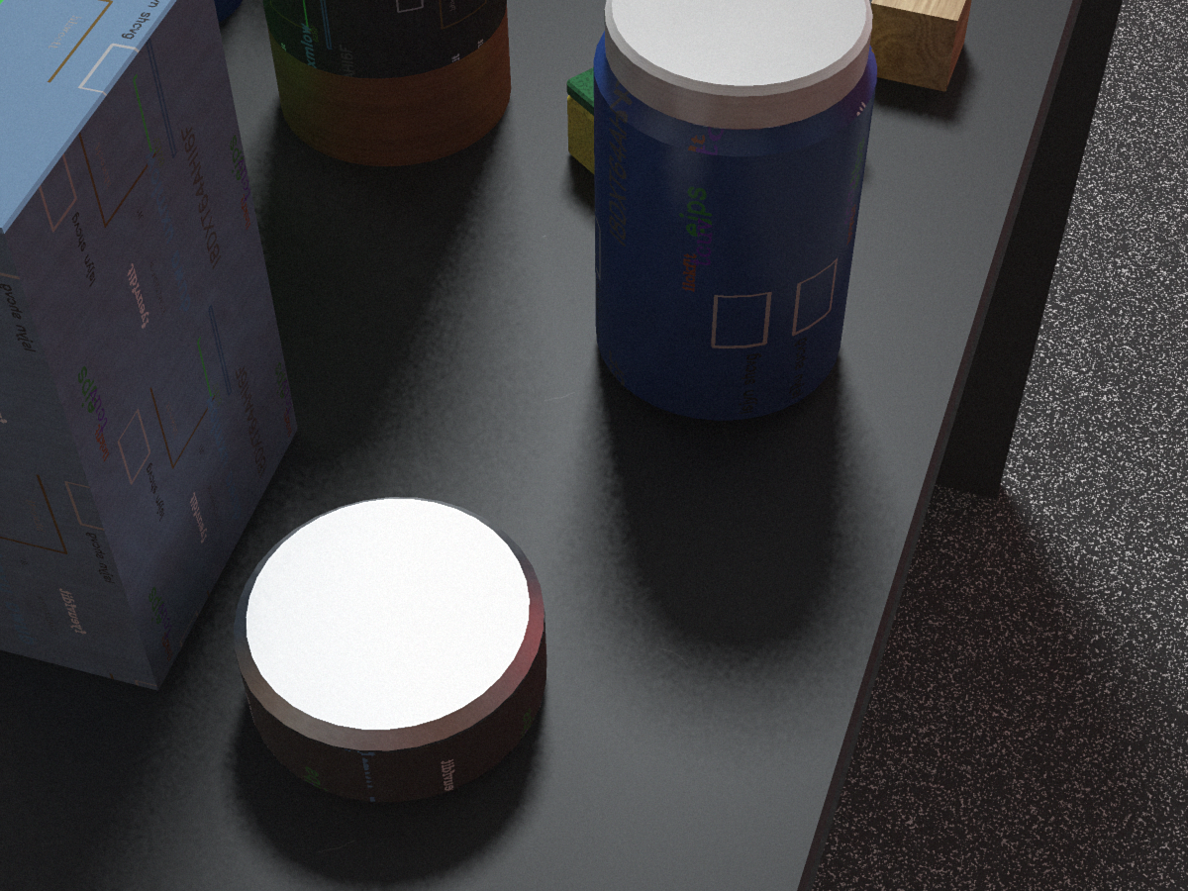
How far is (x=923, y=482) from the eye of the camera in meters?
0.574

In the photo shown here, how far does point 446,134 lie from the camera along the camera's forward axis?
2.199 ft

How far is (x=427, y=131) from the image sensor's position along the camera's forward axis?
665 mm

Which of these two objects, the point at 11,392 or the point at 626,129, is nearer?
the point at 11,392

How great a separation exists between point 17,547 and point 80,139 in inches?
4.99

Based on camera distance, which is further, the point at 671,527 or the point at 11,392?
the point at 671,527

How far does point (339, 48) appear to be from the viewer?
0.636 metres

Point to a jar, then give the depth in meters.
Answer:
[728, 196], 0.513 meters

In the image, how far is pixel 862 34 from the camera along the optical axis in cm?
50.5

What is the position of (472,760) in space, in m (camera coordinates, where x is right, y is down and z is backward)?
(-0.033, 0.085, -0.493)

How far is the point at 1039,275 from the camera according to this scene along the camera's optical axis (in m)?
1.439

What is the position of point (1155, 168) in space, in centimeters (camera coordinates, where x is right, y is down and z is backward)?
(59.1, -29.1, -193.5)

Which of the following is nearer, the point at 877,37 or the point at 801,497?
the point at 801,497

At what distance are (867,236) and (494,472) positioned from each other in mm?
167

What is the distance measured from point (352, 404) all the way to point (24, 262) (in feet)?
0.665

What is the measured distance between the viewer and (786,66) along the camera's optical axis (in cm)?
49.5

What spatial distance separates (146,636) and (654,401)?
17.6cm

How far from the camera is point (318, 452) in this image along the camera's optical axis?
0.584 meters
